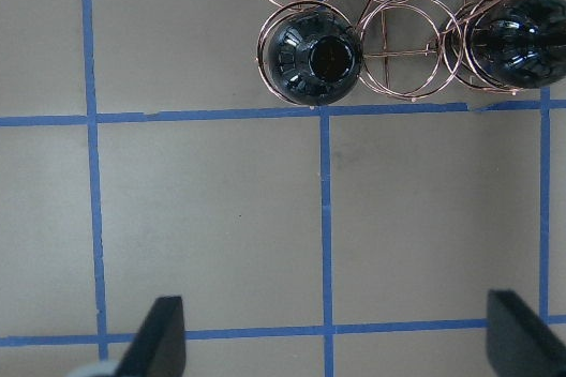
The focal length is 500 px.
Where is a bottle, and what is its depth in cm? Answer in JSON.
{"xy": [315, 46], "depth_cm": 26.7}
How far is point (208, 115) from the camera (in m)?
0.524
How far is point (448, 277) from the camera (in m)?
0.541
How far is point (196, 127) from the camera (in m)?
0.524
